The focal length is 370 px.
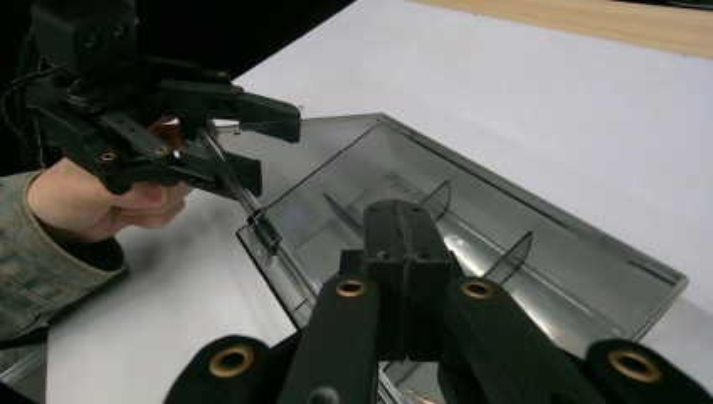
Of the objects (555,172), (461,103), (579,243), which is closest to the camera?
(579,243)

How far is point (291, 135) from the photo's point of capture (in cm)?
22.0

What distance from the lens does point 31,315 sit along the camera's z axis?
0.870 ft

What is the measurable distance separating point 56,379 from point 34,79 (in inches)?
8.23

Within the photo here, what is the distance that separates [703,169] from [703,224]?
4.0 cm

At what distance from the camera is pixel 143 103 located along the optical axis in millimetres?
214

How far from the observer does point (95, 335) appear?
0.276m

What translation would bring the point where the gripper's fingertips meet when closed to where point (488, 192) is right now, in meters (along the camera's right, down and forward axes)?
(0.063, -0.011, 0.086)

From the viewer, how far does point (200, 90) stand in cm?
22.1

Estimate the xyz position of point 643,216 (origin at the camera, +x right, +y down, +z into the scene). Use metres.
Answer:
(0.159, 0.008, 0.200)

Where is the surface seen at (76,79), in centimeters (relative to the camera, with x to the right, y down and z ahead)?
(-15.1, -6.6, 19.6)

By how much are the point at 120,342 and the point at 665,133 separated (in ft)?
1.300

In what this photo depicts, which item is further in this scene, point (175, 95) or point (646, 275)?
point (175, 95)

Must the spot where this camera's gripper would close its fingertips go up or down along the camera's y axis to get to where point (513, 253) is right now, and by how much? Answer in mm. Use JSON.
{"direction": "down", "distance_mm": 20}

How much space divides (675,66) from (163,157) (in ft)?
1.126

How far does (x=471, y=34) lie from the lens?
1.237ft

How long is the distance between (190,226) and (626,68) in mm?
376

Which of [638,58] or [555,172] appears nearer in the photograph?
[555,172]

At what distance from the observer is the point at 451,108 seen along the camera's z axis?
0.311 meters

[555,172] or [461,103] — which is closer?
[555,172]

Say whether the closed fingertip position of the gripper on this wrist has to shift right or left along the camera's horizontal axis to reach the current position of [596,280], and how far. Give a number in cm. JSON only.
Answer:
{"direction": "right", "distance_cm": 10.3}

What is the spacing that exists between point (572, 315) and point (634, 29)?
0.304m

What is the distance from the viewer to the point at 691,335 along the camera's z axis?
0.160 metres

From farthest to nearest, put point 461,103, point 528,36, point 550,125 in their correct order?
point 528,36 > point 461,103 > point 550,125

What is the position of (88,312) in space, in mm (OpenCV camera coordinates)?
(-217, 90, 294)

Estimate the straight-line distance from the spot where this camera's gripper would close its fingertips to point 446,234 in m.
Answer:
0.129

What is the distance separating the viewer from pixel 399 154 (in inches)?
10.32
